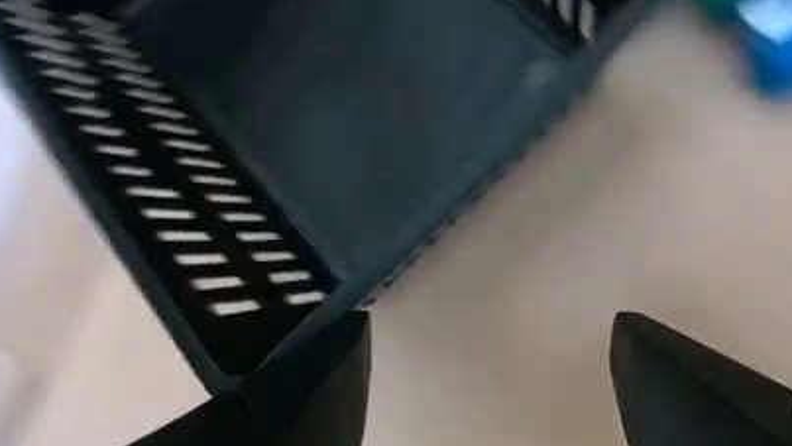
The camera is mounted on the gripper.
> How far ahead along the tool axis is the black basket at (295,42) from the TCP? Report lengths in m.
The black basket at (295,42) is 0.093 m ahead.
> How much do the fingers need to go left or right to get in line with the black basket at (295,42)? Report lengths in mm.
My estimate is 49 mm to the left.
